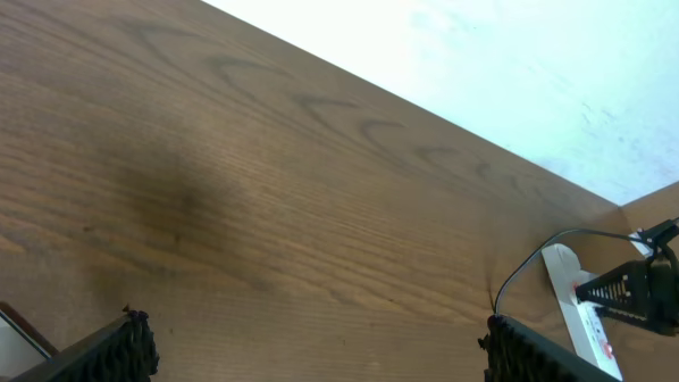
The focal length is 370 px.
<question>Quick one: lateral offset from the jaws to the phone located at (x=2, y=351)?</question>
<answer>0.189 metres left</answer>
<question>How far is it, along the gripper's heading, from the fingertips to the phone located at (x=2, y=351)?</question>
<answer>0.082 metres</answer>
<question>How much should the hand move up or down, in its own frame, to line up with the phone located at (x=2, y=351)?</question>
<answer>0.098 metres down</answer>
